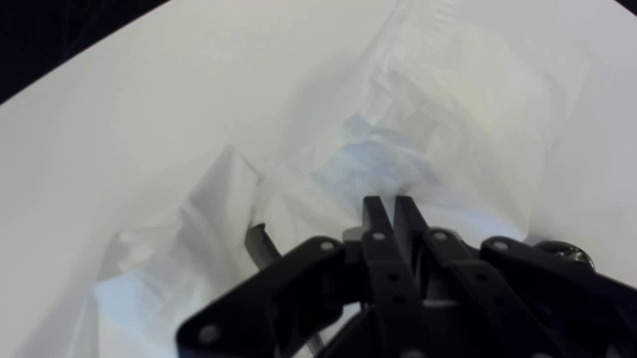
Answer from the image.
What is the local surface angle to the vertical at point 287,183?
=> 84 degrees
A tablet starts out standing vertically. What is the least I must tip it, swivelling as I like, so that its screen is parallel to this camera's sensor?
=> 85 degrees
